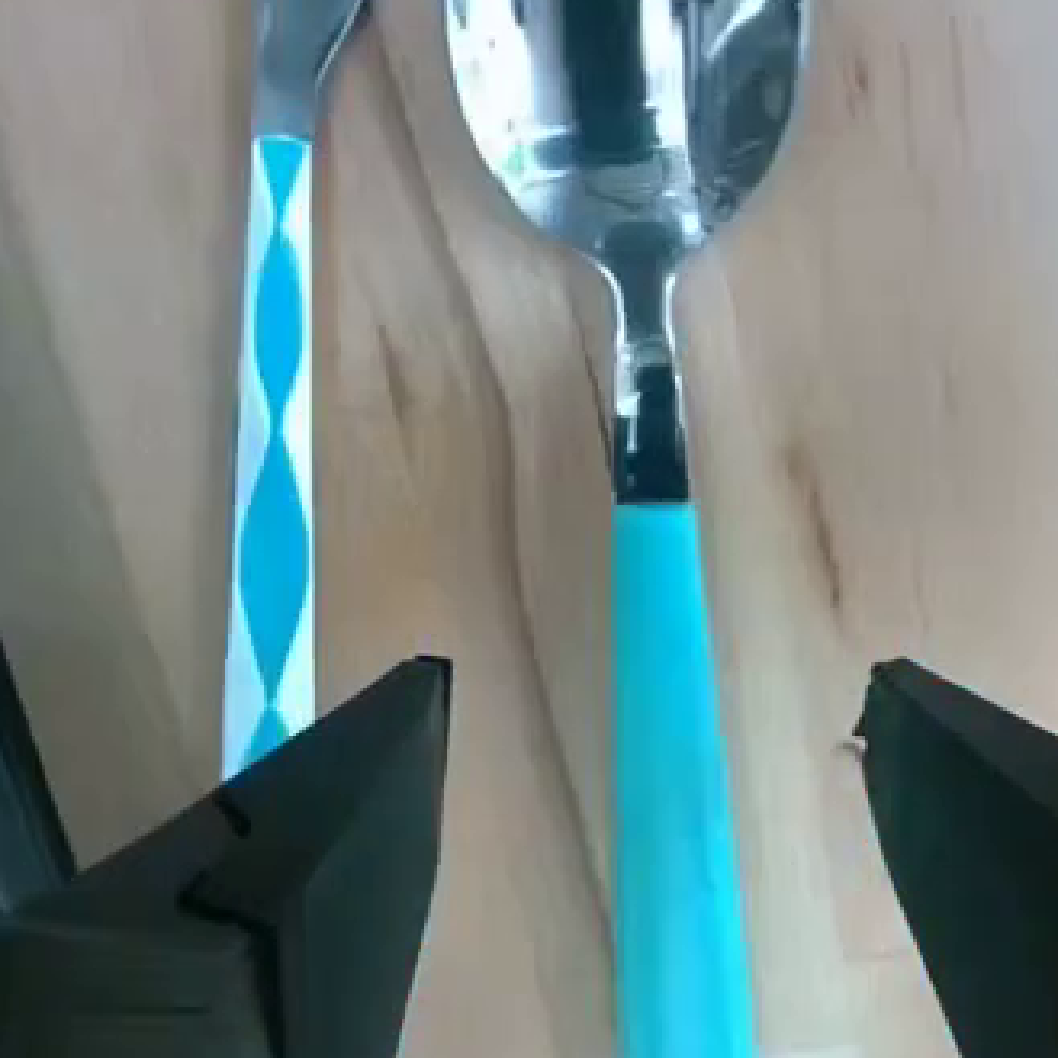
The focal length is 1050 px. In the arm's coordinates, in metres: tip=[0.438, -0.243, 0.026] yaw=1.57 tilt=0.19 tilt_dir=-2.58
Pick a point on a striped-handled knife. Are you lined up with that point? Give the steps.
Striped-handled knife: at (281, 114)
Going straight down, the gripper lands at: (681, 657)
Gap right in the picture: about -0.049 m
Gap up in the picture: about 0.066 m
Picture right, in the arm's axes = (cos(yaw), sin(yaw)) = (cos(1.57), sin(1.57)) = (0.001, 1.000)
Picture up, in the arm's axes = (-sin(yaw), cos(yaw)) = (-1.000, 0.001)
Move = gap right * picture right + gap up * picture up = -0.049 * (0.001, 1.000) + 0.066 * (-1.000, 0.001) = (-0.066, -0.049) m
New position = tip + move = (0.438, -0.243) + (-0.066, -0.049) = (0.372, -0.292) m
Length of the move = sqrt((-0.066)^2 + (-0.049)^2) = 0.082 m
Lined up (within 0.02 m)? 0.082 >= 0.02, so no
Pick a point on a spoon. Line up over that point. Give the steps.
Spoon: at (625, 62)
Going straight down, the gripper lands at: (681, 657)
Gap right in the picture: about -0.008 m
Gap up in the picture: about 0.071 m
Picture right, in the arm's axes = (cos(yaw), sin(yaw)) = (cos(1.57), sin(1.57)) = (0.001, 1.000)
Picture up, in the arm's axes = (-sin(yaw), cos(yaw)) = (-1.000, 0.001)
Move = gap right * picture right + gap up * picture up = -0.008 * (0.001, 1.000) + 0.071 * (-1.000, 0.001) = (-0.071, -0.008) m
New position = tip + move = (0.438, -0.243) + (-0.071, -0.008) = (0.367, -0.251) m
Length of the move = sqrt((-0.071)^2 + (-0.008)^2) = 0.071 m
Lined up before moving (within 0.02 m)? 0.071 >= 0.02, so no
